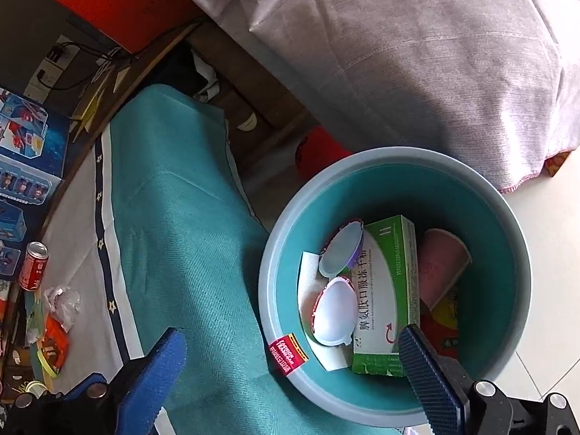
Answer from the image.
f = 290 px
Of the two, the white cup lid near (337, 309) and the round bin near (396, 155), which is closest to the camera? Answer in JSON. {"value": "round bin"}
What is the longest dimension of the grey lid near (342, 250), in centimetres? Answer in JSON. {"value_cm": 6.9}
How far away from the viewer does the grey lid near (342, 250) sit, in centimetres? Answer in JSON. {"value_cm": 30.4}
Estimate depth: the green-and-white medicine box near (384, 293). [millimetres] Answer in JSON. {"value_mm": 278}
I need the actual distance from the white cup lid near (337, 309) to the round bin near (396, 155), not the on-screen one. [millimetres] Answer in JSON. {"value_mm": 162}
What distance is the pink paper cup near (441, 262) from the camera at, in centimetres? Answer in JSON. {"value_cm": 29.3}
